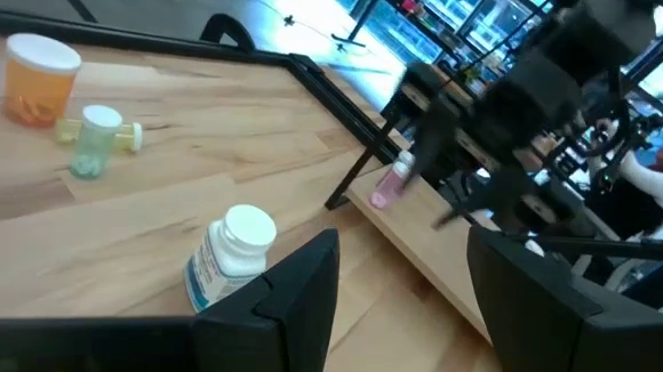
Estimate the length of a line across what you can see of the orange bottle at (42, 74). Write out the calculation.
Actual span ≈ 7.4 cm
Endpoints: (38, 125), (45, 37)
Span in pixels = √((45 − 38)² + (125 − 37)²) = 88 px
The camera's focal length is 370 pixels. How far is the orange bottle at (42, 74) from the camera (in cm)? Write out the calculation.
Depth = focal length × actual span ÷ span in pixels = 370 × 7.4 ÷ 88 = 31.1 cm
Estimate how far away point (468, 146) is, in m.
0.316
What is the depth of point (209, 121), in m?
0.471
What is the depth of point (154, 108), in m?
0.426
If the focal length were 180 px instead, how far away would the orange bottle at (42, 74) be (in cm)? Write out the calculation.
Depth = focal length × actual span ÷ span in pixels = 180 × 7.4 ÷ 88 = 15.1 cm
